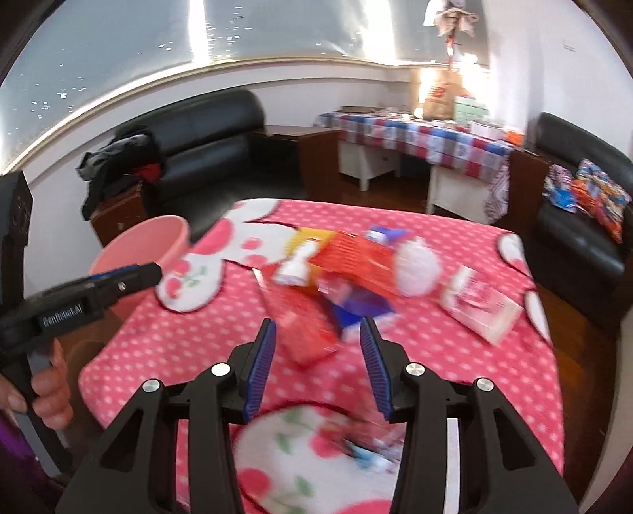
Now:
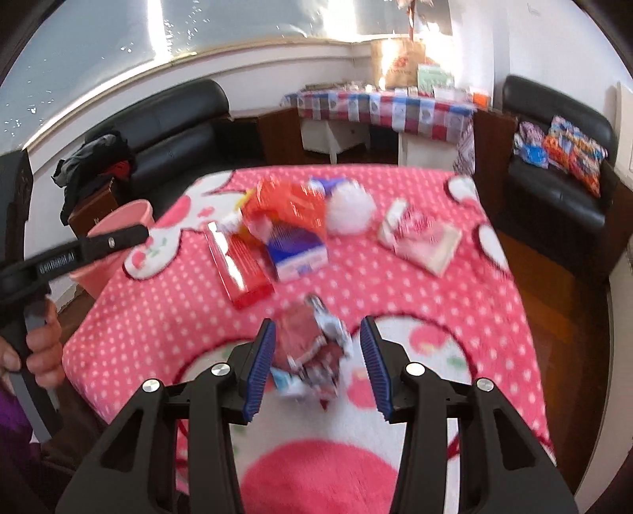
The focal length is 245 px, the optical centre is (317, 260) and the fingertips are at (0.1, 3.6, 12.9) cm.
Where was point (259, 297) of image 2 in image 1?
[323, 358]
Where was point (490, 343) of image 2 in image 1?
[528, 410]
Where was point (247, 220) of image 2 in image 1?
[318, 277]
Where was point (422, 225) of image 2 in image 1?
[485, 295]
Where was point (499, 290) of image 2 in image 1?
[541, 358]
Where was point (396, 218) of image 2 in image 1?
[460, 285]
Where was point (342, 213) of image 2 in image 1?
[408, 274]
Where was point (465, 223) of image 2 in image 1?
[514, 287]
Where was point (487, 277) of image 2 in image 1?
[532, 346]
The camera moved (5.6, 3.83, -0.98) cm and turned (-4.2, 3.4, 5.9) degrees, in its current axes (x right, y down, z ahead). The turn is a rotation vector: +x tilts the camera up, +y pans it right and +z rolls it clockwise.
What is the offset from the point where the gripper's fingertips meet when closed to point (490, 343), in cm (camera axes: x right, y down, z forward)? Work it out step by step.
Match in image 1: (528, 410)
Lens distortion: too large to triangulate
Estimated depth ≈ 15.6 cm
Right of the camera ≈ 14.3 cm
Down from the camera ≈ 6.9 cm
From the fingertips = (right, down, depth) − fingertips = (14.3, 6.9, 15.6) − (0.1, 3.6, 12.9) = (14.2, 3.3, 2.7) cm
Would the fingertips close on that exact spot? no
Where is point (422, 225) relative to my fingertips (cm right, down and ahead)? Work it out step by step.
Match in image 1: (485, 295)
Lens distortion: too large to triangulate
Estimated depth ≈ 23.4 cm
Right of the camera ≈ 10.8 cm
Down from the camera ≈ -3.6 cm
From the fingertips = (right, down, depth) − fingertips = (10.8, -3.6, 23.4) − (0.1, 3.6, 12.9) = (10.7, -7.2, 10.5) cm
Would the fingertips close on that exact spot? no
